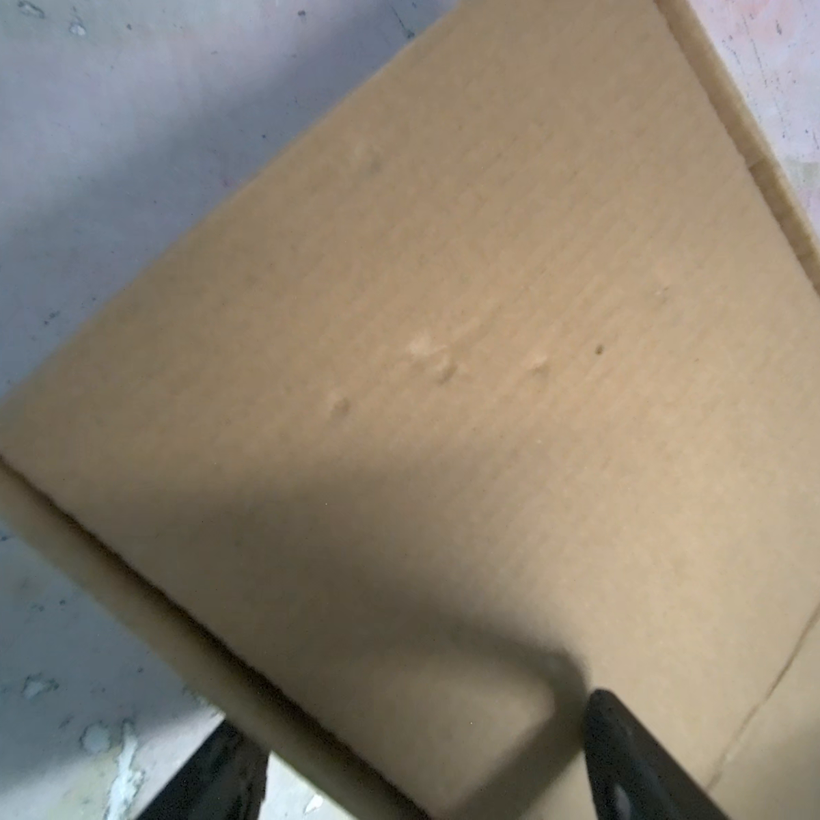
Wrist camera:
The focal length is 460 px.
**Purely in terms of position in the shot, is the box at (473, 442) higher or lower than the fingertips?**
higher

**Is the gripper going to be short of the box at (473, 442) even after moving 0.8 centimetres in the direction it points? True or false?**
true

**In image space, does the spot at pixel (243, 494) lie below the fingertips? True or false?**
false

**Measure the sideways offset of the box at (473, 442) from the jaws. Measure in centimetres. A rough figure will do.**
right 1 centimetre

